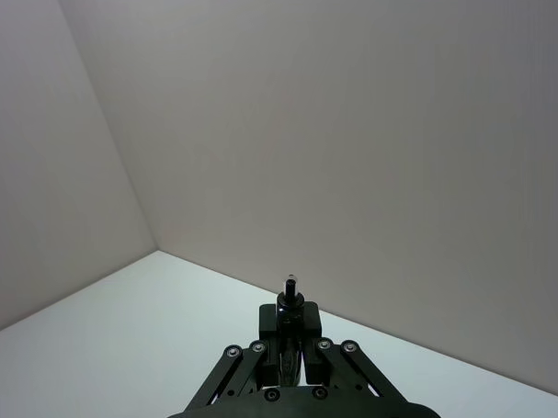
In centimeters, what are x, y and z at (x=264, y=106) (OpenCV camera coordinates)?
(-1.9, -13.2, 46.1)

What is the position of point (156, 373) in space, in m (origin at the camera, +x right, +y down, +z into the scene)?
(-0.177, 0.238, 0.523)

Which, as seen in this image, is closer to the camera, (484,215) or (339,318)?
(484,215)

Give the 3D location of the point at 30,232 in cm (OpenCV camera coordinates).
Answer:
(-48.8, 4.7, 70.9)

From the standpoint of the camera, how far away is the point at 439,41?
0.301 meters

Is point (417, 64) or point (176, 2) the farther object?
point (176, 2)

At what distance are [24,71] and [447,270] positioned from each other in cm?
77.7

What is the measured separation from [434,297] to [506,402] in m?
0.126

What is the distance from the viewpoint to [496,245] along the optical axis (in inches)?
13.74

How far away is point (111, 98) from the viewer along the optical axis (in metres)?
0.718

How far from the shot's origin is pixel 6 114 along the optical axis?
0.654 m

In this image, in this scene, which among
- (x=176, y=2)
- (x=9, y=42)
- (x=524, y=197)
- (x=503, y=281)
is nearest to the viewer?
(x=524, y=197)

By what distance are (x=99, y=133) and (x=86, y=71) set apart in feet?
0.415

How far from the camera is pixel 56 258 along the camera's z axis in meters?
0.748

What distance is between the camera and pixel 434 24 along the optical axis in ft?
0.978

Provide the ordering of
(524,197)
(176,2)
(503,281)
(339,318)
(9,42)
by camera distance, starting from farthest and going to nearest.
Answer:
(9,42)
(339,318)
(176,2)
(503,281)
(524,197)

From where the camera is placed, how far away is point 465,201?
34.9 centimetres

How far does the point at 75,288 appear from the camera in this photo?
782 millimetres

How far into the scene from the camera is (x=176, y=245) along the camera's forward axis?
32.38 inches

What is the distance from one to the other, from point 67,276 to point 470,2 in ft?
2.736

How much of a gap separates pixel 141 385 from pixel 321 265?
12.05 inches

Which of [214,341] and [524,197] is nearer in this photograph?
[524,197]

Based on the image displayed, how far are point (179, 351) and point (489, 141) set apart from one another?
1.622 ft
